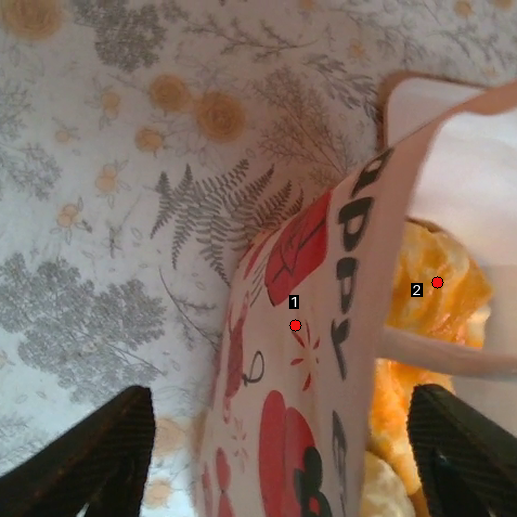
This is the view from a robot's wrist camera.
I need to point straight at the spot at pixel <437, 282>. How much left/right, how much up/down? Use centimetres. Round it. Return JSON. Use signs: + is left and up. {"left_cm": -5, "up_cm": 0}
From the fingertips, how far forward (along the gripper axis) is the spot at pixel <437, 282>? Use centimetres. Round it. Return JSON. {"result_cm": 5}
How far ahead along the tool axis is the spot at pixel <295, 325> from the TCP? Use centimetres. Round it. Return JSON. {"result_cm": 4}
